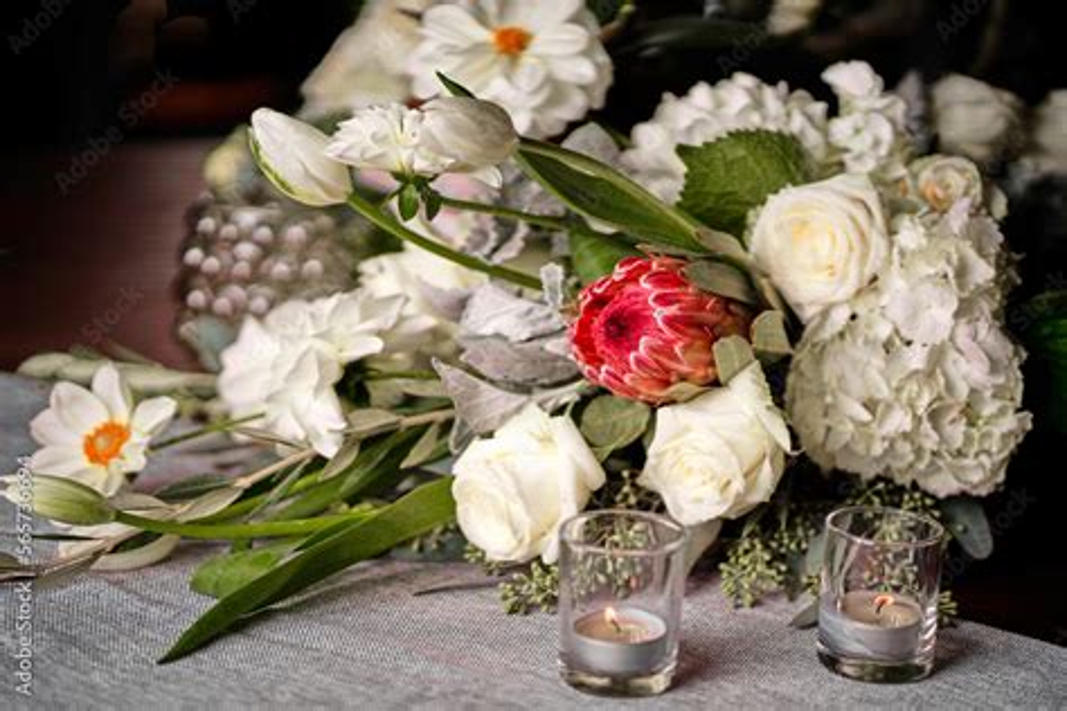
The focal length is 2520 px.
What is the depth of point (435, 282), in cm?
116.3
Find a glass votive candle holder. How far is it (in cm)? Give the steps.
Location: (620, 601)
Endpoints: (617, 694), (624, 511)
Apparent size = sqrt((624 - 617)^2 + (694 - 511)^2) = 183 px
Actual size: about 6.8 cm
Depth = focal length * actual size / apparent size = 2520 * 6.8 / 183 = 93.6 cm
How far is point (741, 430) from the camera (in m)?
0.990
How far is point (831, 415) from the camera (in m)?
1.026
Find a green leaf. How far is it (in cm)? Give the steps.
Location: (325, 561)
Endpoints: (160, 660), (451, 491)
Apparent size = sqrt((451 - 160)^2 + (660 - 491)^2) = 337 px
Actual size: about 13.5 cm
Depth = focal length * actual size / apparent size = 2520 * 13.5 / 337 = 100.9 cm
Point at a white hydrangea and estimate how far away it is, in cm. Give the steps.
Location: (917, 365)
Endpoints: (876, 475), (969, 210)
Apparent size = sqrt((969 - 876)^2 + (475 - 210)^2) = 281 px
Actual size: about 11.4 cm
Depth = focal length * actual size / apparent size = 2520 * 11.4 / 281 = 102.2 cm
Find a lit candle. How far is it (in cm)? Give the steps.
Location: (872, 626)
Endpoints: (820, 622), (921, 628)
Apparent size = sqrt((921 - 820)^2 + (628 - 622)^2) = 101 px
Actual size: about 3.8 cm
Depth = focal length * actual size / apparent size = 2520 * 3.8 / 101 = 94.8 cm
